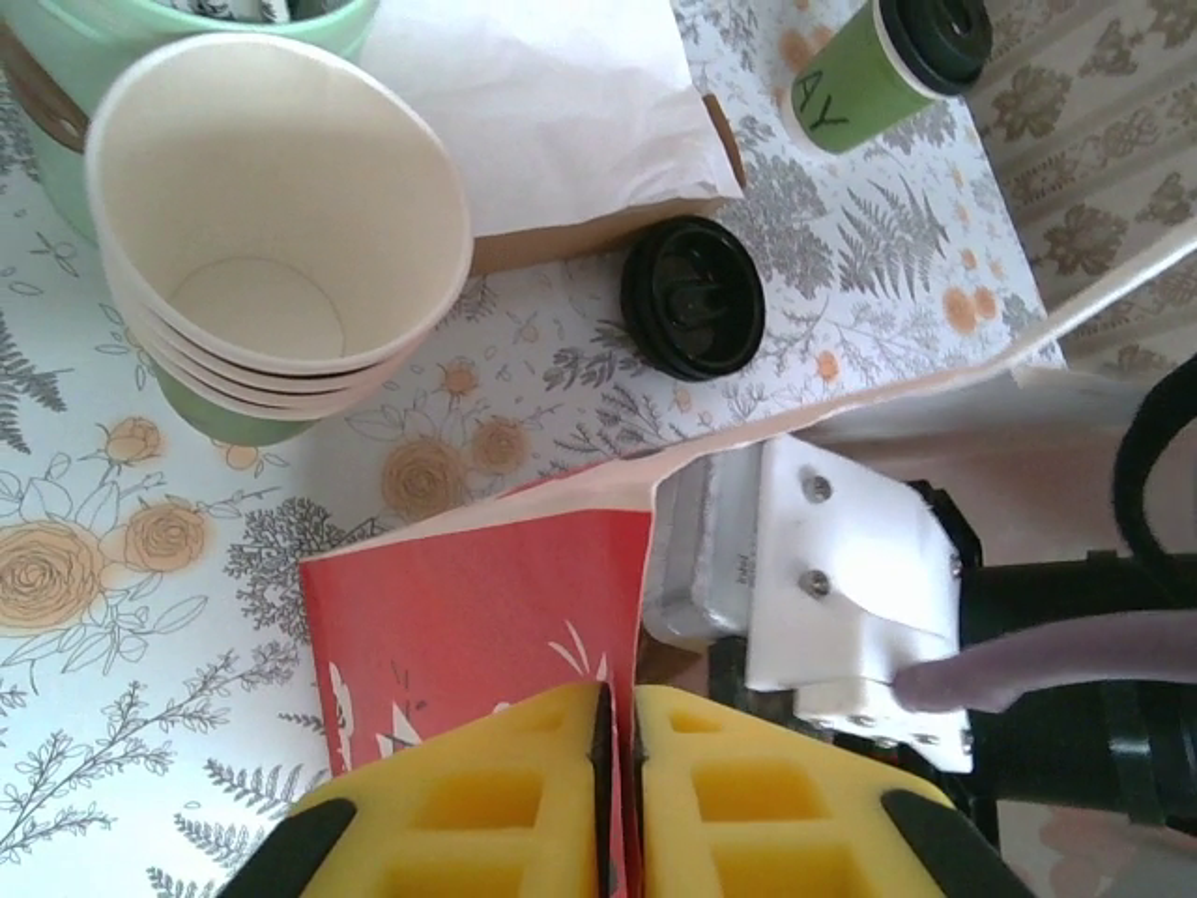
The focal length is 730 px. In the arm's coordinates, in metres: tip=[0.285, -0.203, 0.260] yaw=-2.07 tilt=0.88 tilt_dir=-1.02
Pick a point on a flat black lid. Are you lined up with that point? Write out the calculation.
Flat black lid: pixel (692, 298)
Spot straight below the gripper: (483, 700)
Offset right in the picture ≈ 0.184 m
Offset up in the picture ≈ 0.206 m
Picture right, in the arm's axes = (cos(yaw), sin(yaw)) = (cos(-2.07), sin(-2.07)) = (-0.479, -0.878)
Picture up, in the arm's axes = (-sin(yaw), cos(yaw)) = (0.878, -0.479)
Move = offset right × picture right + offset up × picture up = 0.184 × (-0.479, -0.878) + 0.206 × (0.878, -0.479) = (0.093, -0.260) m
New position = tip + move = (0.285, -0.203) + (0.093, -0.260) = (0.378, -0.463) m
Distance to move = √(0.093² + (-0.260)²) = 0.276 m
Lined up (within 0.02 m)? 0.276 ≥ 0.02, so no
